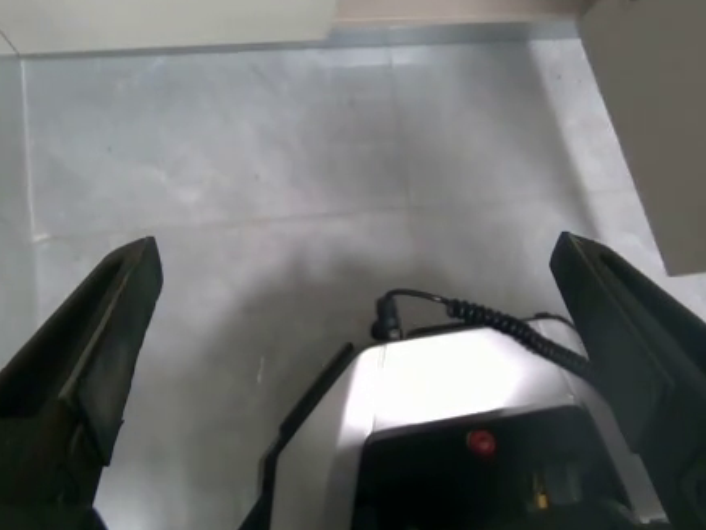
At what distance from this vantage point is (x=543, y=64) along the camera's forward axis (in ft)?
3.08

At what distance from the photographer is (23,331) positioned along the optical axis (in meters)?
0.69

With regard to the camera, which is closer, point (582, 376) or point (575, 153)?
point (582, 376)

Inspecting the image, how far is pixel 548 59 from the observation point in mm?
943

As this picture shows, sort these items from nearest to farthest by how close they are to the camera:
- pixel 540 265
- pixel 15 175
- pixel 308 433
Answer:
pixel 308 433, pixel 15 175, pixel 540 265

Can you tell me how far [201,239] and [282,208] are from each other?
13.3cm

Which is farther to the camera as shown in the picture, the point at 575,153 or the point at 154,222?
the point at 575,153

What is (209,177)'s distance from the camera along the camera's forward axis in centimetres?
80.5

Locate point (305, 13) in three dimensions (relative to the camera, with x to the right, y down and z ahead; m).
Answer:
(-0.065, -0.332, 0.701)

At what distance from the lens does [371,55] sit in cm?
88.2

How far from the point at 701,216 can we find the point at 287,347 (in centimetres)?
59.4

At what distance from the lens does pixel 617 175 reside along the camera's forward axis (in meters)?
0.94

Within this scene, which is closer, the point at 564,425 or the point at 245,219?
the point at 564,425

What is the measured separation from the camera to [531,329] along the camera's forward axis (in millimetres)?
580

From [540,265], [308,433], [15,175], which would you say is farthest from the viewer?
[540,265]

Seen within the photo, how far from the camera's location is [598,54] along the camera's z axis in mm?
806

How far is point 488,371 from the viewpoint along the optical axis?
0.57 m

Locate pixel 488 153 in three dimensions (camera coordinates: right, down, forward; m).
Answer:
(0.222, -0.186, 0.898)

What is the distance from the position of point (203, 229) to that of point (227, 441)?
0.32 meters

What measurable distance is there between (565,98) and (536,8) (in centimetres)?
18.6

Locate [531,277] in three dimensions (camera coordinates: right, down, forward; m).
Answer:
(0.290, 0.022, 0.880)

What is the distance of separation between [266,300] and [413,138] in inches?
14.07

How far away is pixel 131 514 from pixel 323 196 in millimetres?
545
